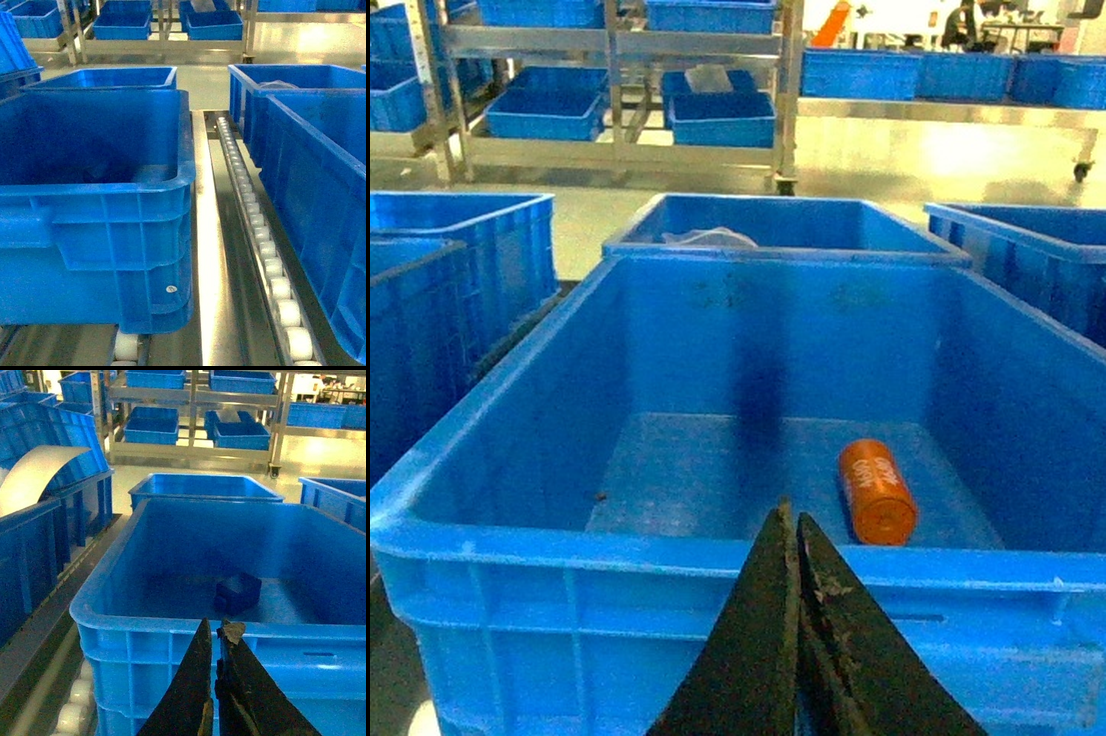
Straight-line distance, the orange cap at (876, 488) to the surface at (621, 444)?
about 23.3 centimeters

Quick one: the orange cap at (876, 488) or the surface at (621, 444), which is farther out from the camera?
the surface at (621, 444)

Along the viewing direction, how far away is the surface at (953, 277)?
about 55.5 centimeters

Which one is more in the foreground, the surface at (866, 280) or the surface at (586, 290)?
the surface at (586, 290)

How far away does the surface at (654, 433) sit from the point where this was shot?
about 55.9 centimeters

